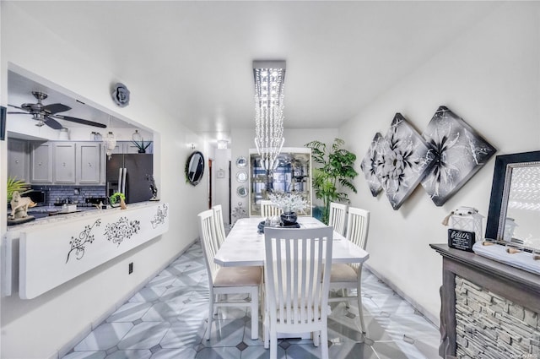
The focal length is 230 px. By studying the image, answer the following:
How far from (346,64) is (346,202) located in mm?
2692

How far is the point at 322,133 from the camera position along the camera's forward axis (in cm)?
468

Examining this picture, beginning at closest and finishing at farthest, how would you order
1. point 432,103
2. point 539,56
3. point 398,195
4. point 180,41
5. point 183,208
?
point 539,56 → point 180,41 → point 432,103 → point 398,195 → point 183,208

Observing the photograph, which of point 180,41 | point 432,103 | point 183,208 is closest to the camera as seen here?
point 180,41

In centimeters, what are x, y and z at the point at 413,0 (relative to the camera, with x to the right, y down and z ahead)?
(86, -107, 135)

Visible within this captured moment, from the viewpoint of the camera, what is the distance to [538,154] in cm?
120

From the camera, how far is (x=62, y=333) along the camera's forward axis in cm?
172

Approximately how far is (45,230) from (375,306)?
2.88 metres

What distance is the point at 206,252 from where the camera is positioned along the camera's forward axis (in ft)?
6.13

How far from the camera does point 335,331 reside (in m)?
1.97

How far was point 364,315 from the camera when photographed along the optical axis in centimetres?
220

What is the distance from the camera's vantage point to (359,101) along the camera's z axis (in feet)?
10.3

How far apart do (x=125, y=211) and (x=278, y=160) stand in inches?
108

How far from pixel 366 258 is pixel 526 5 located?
6.02 feet

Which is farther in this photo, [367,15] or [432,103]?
[432,103]

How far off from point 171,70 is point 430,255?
3.00 meters

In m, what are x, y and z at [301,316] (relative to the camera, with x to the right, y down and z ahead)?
(0.21, 0.89, 1.46)

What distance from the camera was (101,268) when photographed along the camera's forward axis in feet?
7.05

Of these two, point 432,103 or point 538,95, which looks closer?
point 538,95

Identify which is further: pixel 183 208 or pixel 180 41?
pixel 183 208

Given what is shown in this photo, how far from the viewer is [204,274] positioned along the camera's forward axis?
3.17 meters

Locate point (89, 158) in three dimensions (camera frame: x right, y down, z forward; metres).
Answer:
(-3.21, -0.37, 3.99)

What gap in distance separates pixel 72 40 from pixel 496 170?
10.2 ft
